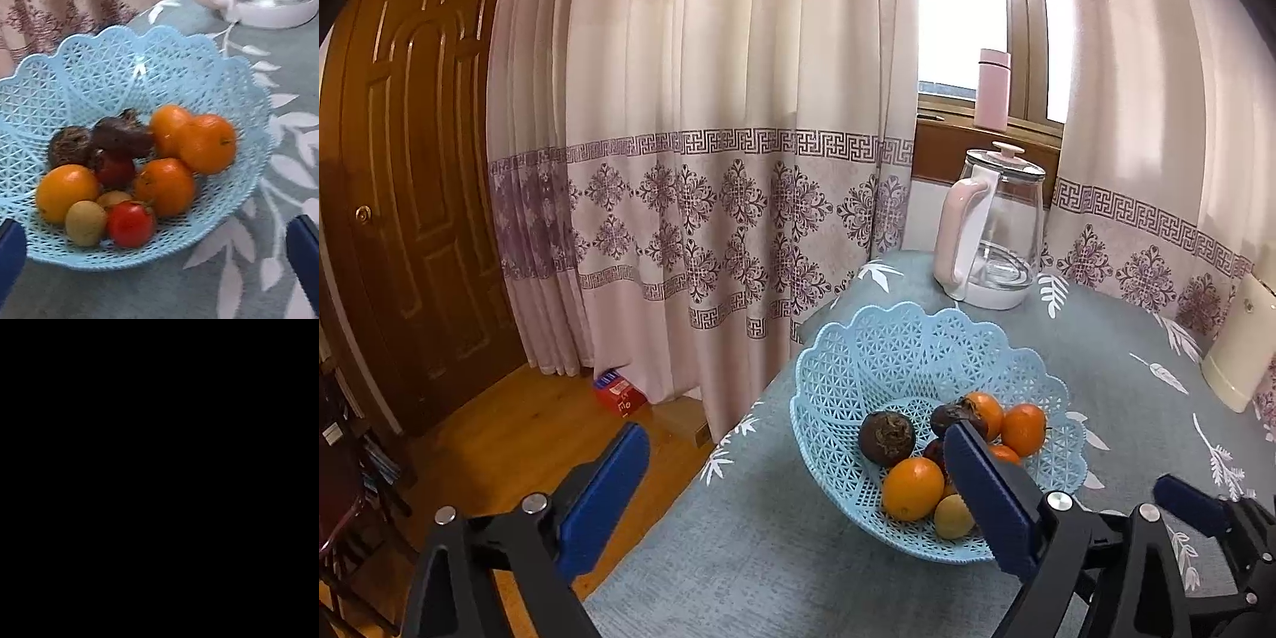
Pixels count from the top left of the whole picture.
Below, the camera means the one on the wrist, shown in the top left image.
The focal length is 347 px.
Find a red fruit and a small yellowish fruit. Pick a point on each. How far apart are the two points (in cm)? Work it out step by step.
Red fruit: pixel (130, 222), depth ≈ 19.1 cm
Small yellowish fruit: pixel (84, 222), depth ≈ 19.2 cm
Offset in the image plane ≈ 2.7 cm
Depth offset = 19.2 - 19.1 = 0.1 cm
Distance = sqrt(offset in the image plane^2 + depth offset^2) = sqrt(2.7^2 + 0.1^2) = 2.7 cm
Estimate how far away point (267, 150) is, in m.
0.193
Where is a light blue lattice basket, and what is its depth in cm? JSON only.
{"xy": [46, 67], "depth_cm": 29.4}
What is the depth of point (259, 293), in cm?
17.6
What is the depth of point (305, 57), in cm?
34.4
